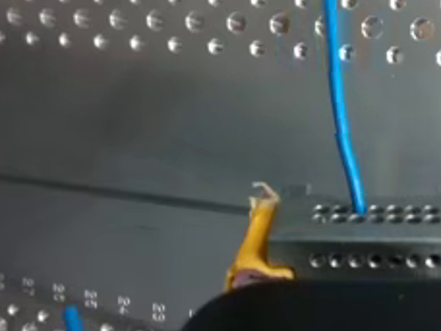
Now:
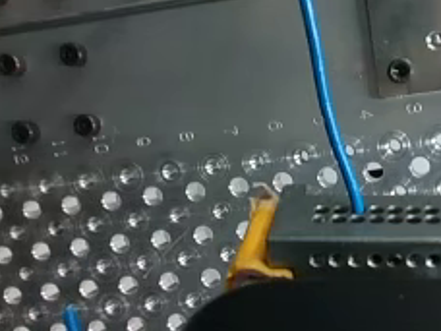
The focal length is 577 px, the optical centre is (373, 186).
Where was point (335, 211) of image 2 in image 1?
on the gripper
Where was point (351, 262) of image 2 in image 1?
moved
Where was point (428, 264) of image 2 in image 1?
moved
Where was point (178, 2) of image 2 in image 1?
out of view
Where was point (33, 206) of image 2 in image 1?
out of view
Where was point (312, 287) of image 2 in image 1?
on the gripper
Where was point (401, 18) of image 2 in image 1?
out of view
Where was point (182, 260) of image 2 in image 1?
out of view
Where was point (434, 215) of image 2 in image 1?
on the gripper
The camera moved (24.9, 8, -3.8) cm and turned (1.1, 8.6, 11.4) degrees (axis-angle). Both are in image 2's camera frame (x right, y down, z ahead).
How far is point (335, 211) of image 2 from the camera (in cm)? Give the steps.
Same point in image 1: it moves with the camera, so can't triangulate
Estimated depth ≈ 12.1 cm
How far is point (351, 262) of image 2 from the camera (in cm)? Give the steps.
Same point in image 1: it moved, so can't triangulate
Estimated depth ≈ 11.3 cm
